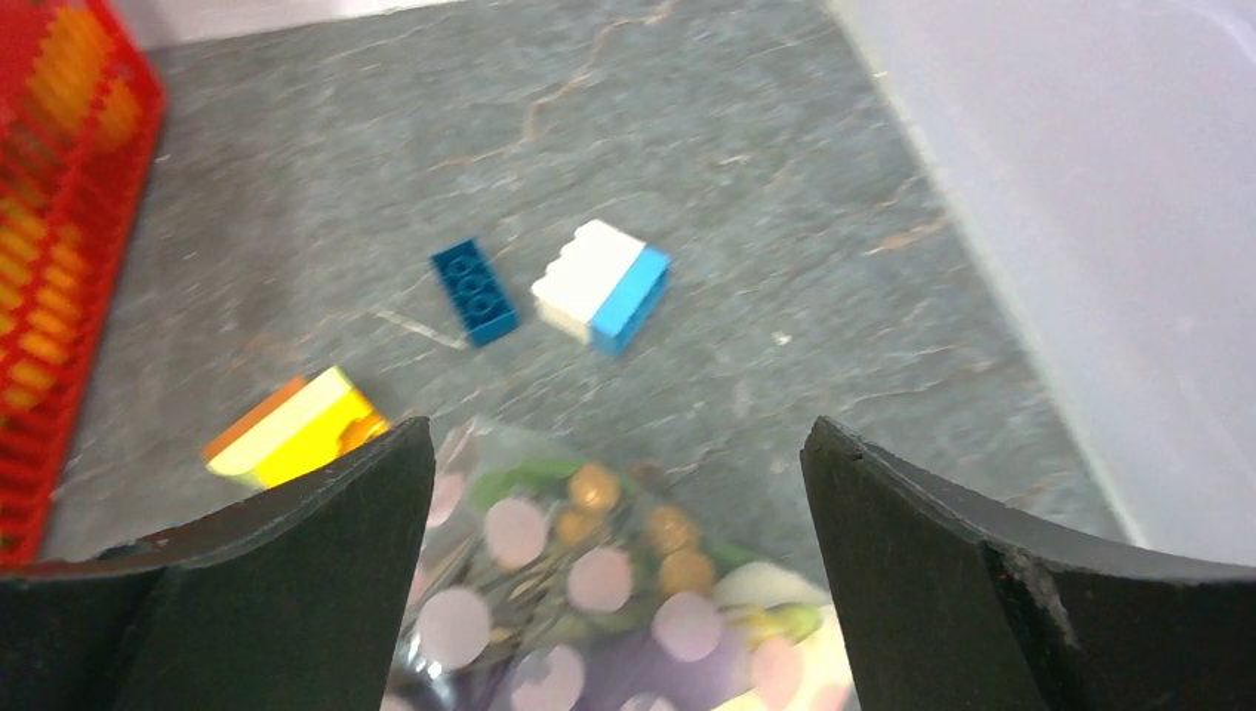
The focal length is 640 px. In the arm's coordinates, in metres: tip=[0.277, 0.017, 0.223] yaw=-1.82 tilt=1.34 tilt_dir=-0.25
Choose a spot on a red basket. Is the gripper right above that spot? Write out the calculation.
Red basket: pixel (80, 88)
Where the gripper would land: (619, 531)
Offset right in the picture ~ -0.330 m
Offset up in the picture ~ 0.269 m
Picture right, in the arm's axes = (cos(yaw), sin(yaw)) = (cos(-1.82), sin(-1.82)) = (-0.247, -0.969)
Picture up, in the arm's axes = (-sin(yaw), cos(yaw)) = (0.969, -0.247)
Move = offset right * picture right + offset up * picture up = -0.330 * (-0.247, -0.969) + 0.269 * (0.969, -0.247) = (0.342, 0.253) m
New position = tip + move = (0.277, 0.017) + (0.342, 0.253) = (0.619, 0.270) m
Length of the move = sqrt(0.342**2 + 0.253**2) = 0.425 m
Lined up (within 0.02 m)? 0.425 >= 0.02, so no
